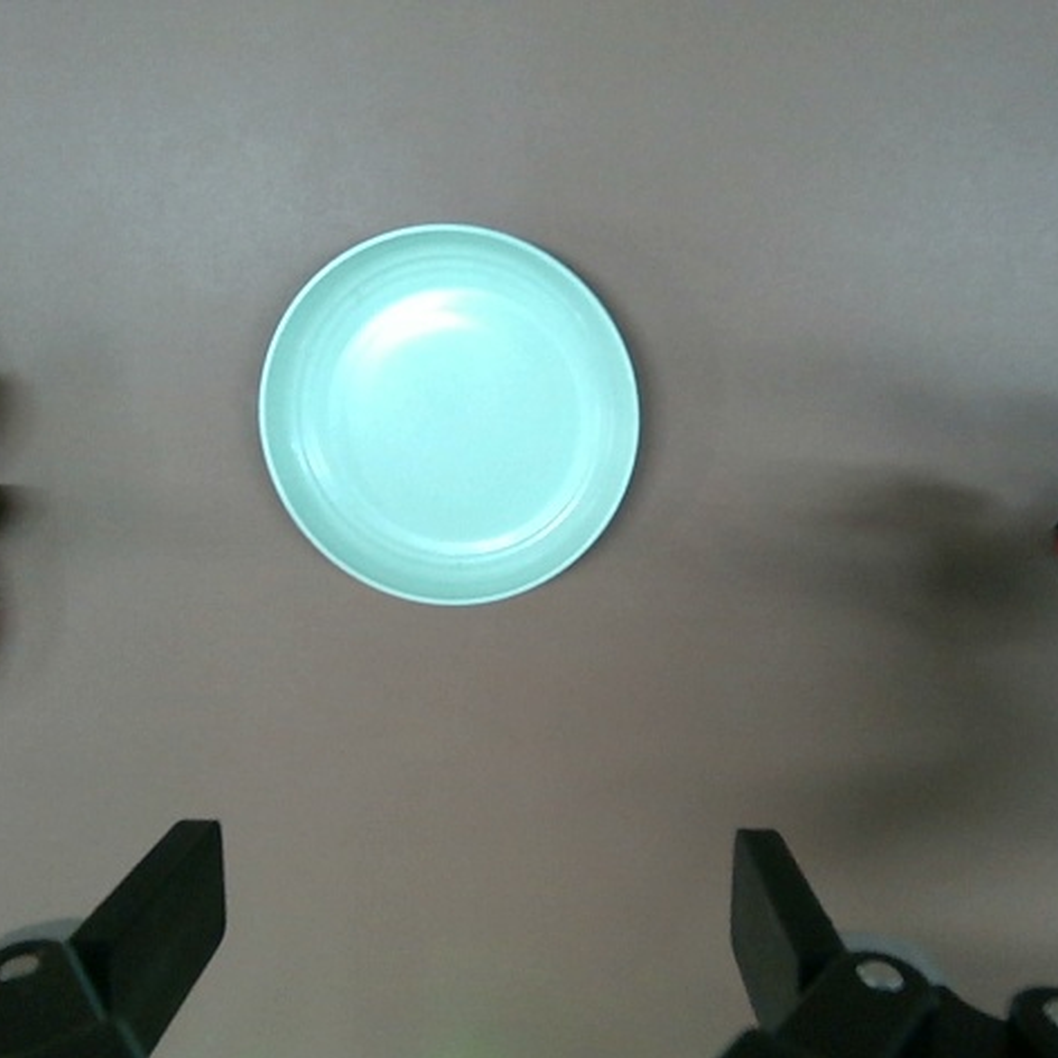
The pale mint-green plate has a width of 0.20 m.
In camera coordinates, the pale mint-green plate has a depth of 0.47 m.
